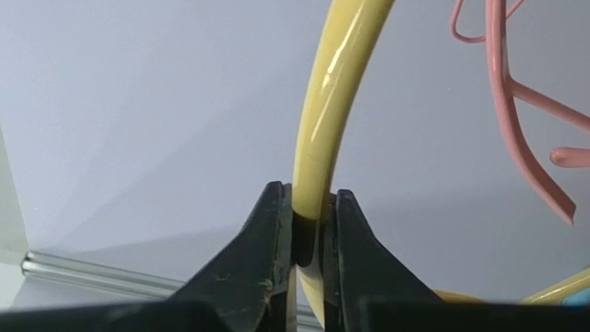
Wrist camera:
- Work out how far the surface at (395, 68) is from the surface at (15, 70). Measure in mm. A rough figure will do.
= 476
- what depth is the surface at (395, 68) at
Measure in mm. A rough figure will do.
= 680
- How far is the surface at (15, 70) from where the picture was taken in mm? A rough figure will do.
= 758
